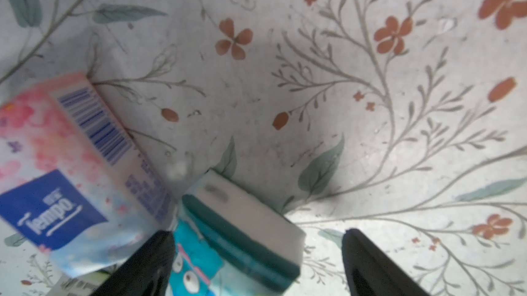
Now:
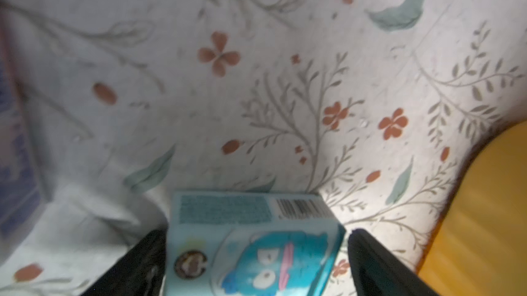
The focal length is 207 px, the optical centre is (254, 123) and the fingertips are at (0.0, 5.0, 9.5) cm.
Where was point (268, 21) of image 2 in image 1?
out of view
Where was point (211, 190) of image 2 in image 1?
[280, 167]
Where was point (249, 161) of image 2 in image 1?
[305, 128]
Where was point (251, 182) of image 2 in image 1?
[317, 149]
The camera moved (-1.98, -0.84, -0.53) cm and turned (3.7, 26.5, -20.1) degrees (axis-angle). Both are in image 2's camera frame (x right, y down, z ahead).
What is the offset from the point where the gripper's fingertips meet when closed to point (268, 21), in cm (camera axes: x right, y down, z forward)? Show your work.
In image 1: out of view, so can't triangulate
Estimated depth ≈ 7.7 cm
Right of the camera ≈ 0.5 cm
Down from the camera ≈ -3.5 cm
Offset = (right, down, depth) - fingertips = (0.5, -3.5, 7.7) - (0.0, 5.0, 9.5) = (0.5, -8.5, -1.8) cm
Between the fingers? no
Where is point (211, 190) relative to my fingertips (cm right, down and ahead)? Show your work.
In image 1: (280, 167)
Lens distortion: small
Without the rotation = (280, 167) rotated by (-3.7, -26.5, 20.1) degrees = (162, 174)
Shift in x = 162 - 211 = -49 px
Pixels from centre = 162 - 254 = -92 px
Depth = (focal length · move right - pixels from centre · move ahead) / shift = (207 · (-1.98) - (-92) · (-0.53)) / (-49) = (-409.86 - 48.76) / (-49) = -458.62 / (-49) = 9.4 cm
Right of the camera ≈ -1.9 cm
Down from the camera ≈ 2.8 cm
Offset = (right, down, depth) - fingertips = (-1.9, 2.8, 9.4) - (0.0, 5.0, 9.5) = (-1.9, -2.2, -0.1) cm
Between the fingers? no
